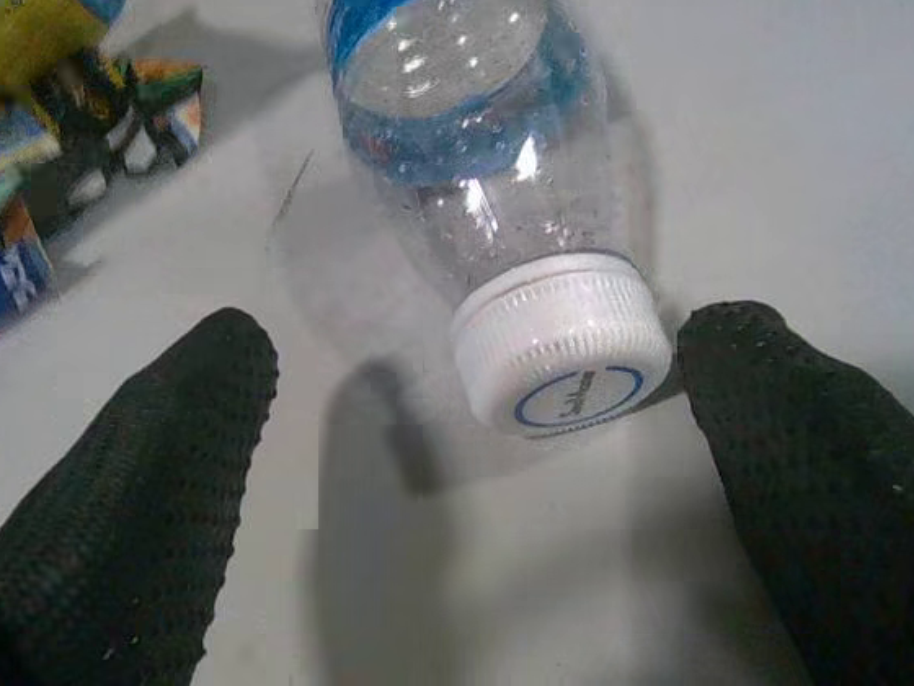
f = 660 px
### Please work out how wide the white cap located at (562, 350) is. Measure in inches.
approximately 1.1 in

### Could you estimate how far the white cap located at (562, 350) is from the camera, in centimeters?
approximately 8.6 cm

